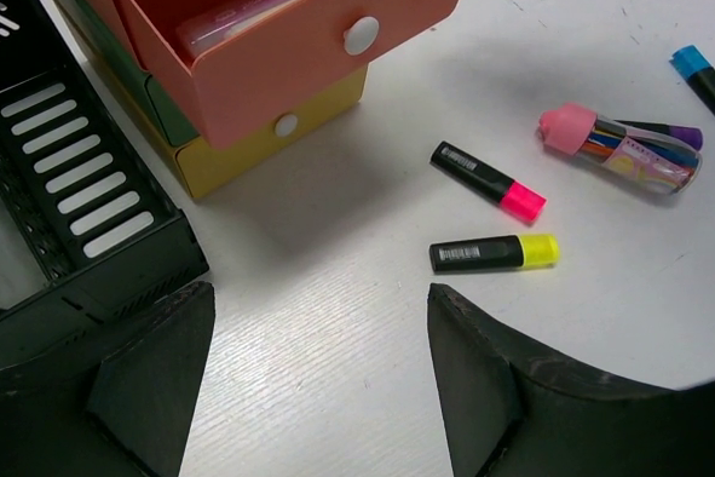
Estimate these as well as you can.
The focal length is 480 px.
Question: How far does the drawer at (230, 90) sit from the gripper fingertips? Reply in plain English.
Answer: It measures 0.121 m.

Question: Exercise: find the lateral displacement from the fingertips to the pink marker at (201, 33). Reply in plain English.
Answer: For the pink marker at (201, 33): 0.070 m left.

Question: How far ahead of the fingertips, along the gripper's axis, is the pink marker at (201, 33)? Reply in plain English.
Answer: Approximately 0.172 m.

